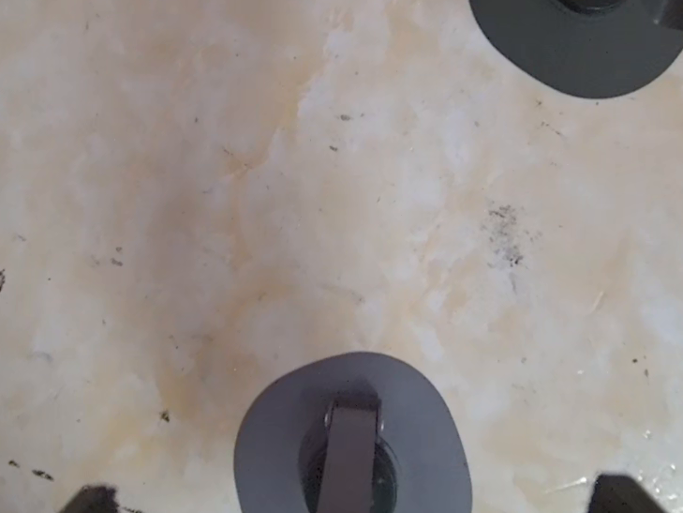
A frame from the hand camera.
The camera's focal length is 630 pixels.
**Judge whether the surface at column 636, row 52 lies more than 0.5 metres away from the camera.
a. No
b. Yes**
a

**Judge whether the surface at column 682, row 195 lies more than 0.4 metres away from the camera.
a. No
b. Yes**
a

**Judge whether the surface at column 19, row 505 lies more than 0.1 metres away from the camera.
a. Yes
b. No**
a

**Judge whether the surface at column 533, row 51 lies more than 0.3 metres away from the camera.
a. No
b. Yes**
a

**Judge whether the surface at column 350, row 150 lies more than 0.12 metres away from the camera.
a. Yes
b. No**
a

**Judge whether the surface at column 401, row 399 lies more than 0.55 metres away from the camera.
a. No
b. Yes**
a

